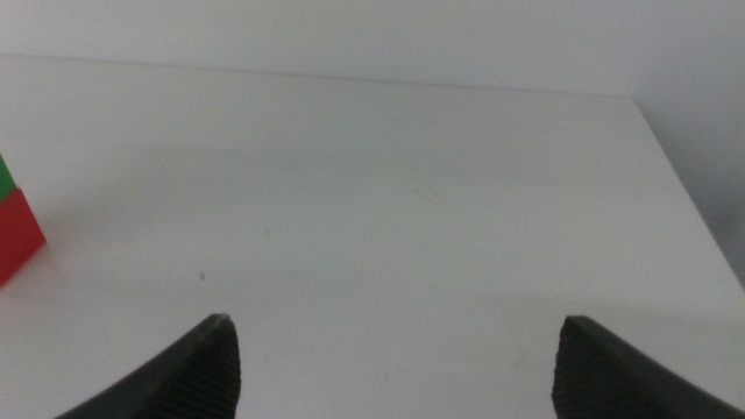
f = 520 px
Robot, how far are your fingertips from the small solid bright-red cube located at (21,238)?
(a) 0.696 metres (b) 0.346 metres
b
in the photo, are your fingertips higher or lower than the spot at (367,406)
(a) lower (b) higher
b
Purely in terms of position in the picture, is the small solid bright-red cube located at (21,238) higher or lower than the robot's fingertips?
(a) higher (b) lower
a
